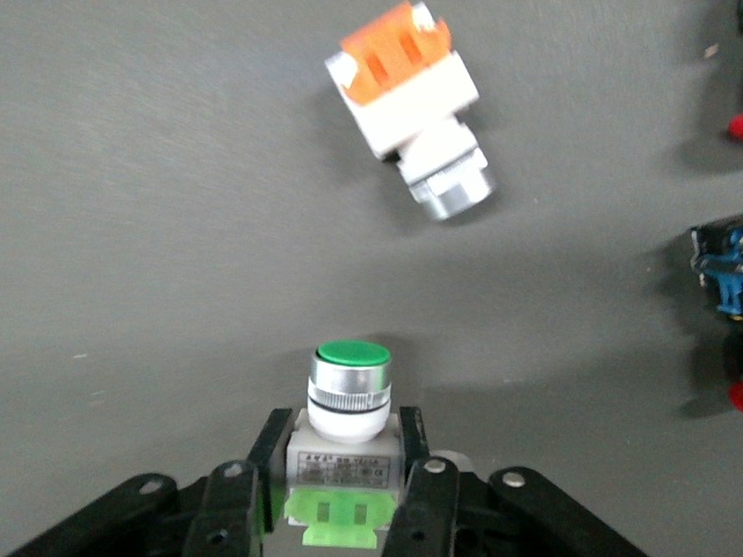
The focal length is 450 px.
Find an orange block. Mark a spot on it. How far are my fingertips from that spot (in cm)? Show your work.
Where the fingertips would meet: pixel (346, 453), depth ≈ 16.4 cm
Orange block: pixel (390, 49), depth ≈ 13.8 cm
Forward = object depth - fingertip depth = 13.8 - 16.4 = -2.6 cm
Right of the fingertips ≈ 1.5 cm
Down from the fingertips ≈ -13.5 cm
Distance = sqrt(forward^2 + right^2 + down^2) = sqrt((-2.6)^2 + 1.5^2 + (-13.5)^2) = 13.8 cm
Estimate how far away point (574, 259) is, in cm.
17.9
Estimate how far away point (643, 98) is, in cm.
16.7
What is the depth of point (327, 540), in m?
0.135
